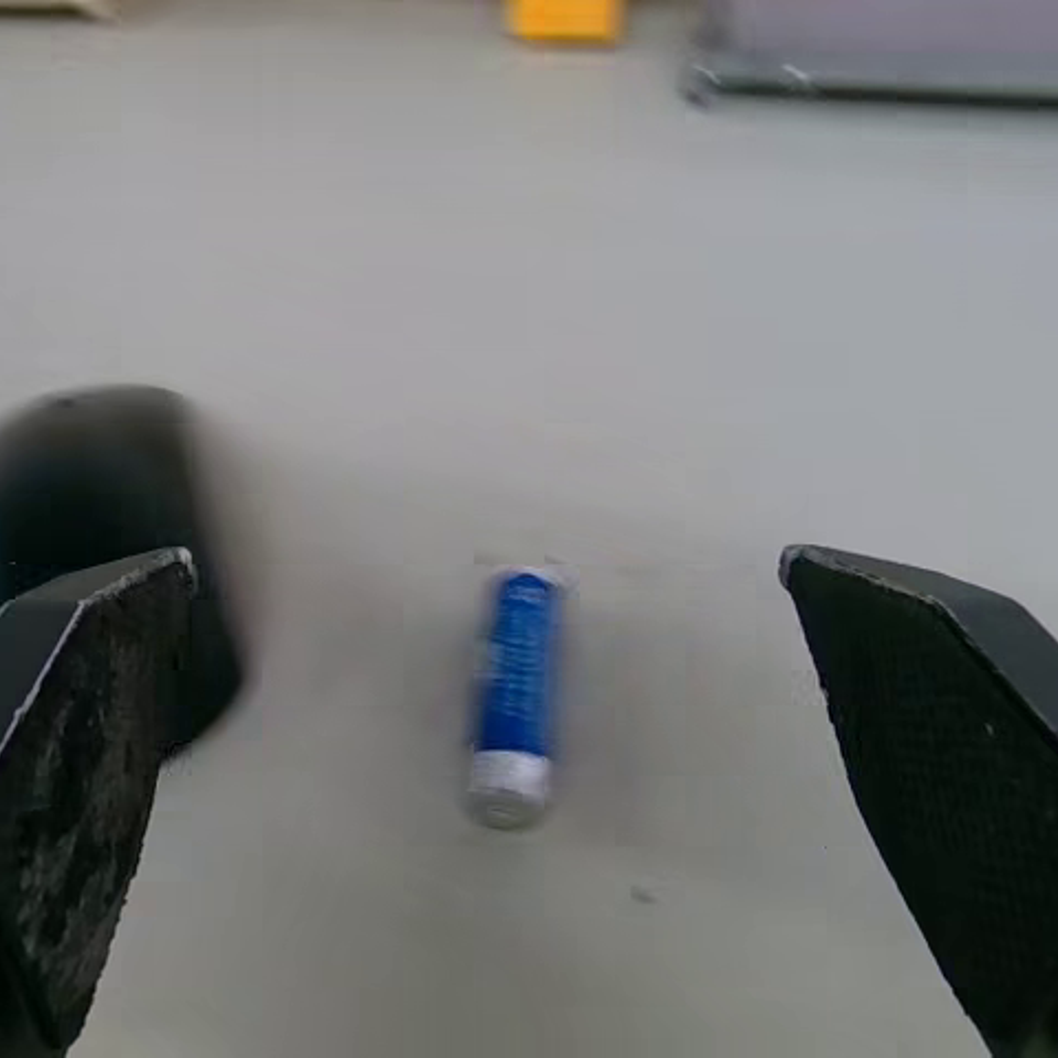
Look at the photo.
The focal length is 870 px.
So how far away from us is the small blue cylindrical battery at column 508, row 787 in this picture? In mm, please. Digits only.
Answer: 143
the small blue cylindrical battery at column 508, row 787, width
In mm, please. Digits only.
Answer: 13
